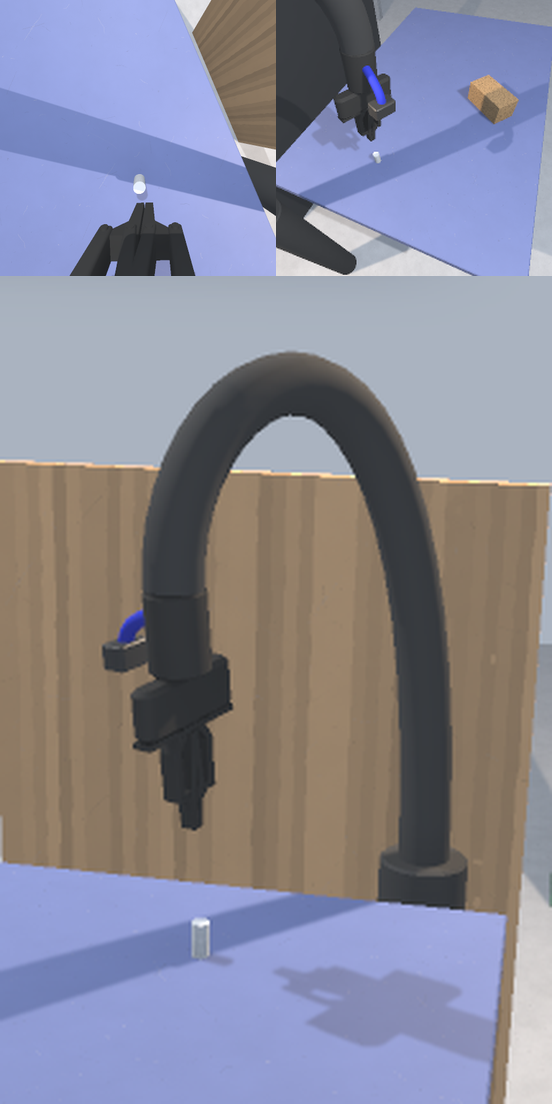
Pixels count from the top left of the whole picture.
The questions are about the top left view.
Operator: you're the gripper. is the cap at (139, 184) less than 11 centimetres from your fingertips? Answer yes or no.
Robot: yes
